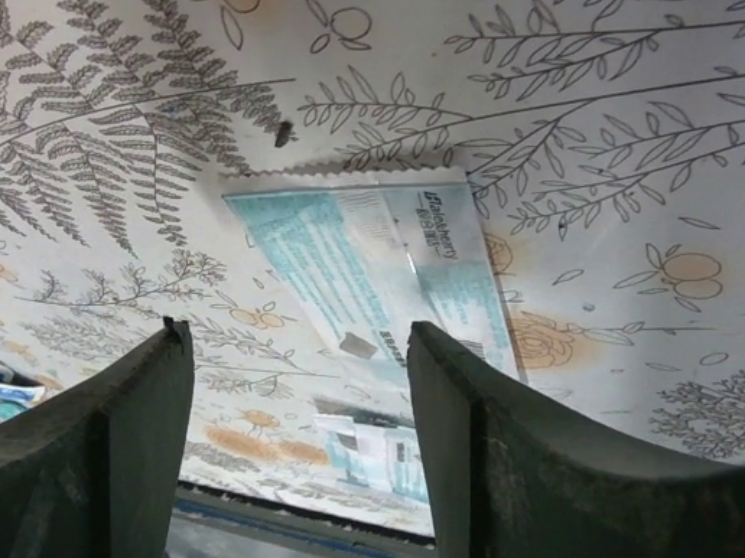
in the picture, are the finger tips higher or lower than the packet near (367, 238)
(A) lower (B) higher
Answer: A
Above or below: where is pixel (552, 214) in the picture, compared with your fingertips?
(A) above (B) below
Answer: A
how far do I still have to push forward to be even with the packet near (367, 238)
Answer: 15 millimeters.
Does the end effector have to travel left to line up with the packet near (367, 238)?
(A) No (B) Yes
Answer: A
